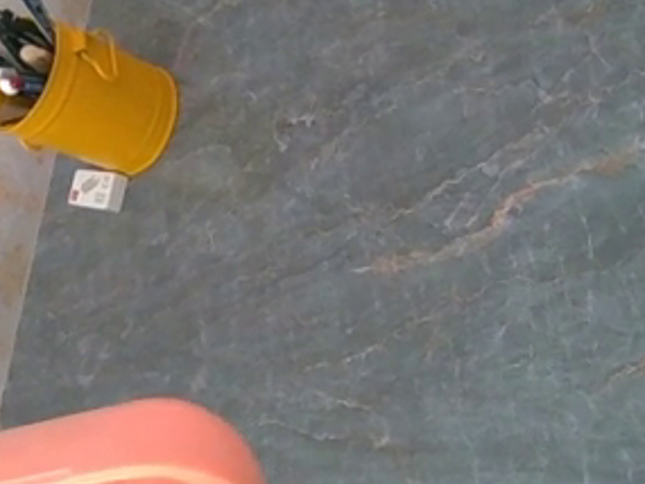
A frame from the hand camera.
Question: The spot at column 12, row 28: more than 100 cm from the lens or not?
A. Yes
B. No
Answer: B. No

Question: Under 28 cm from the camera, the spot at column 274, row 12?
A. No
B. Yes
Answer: A. No

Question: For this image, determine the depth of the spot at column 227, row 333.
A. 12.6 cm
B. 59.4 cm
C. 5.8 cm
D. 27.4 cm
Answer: B. 59.4 cm

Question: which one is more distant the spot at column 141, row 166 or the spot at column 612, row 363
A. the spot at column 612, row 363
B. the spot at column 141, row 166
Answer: B. the spot at column 141, row 166

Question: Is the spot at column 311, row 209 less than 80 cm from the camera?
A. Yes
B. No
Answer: A. Yes

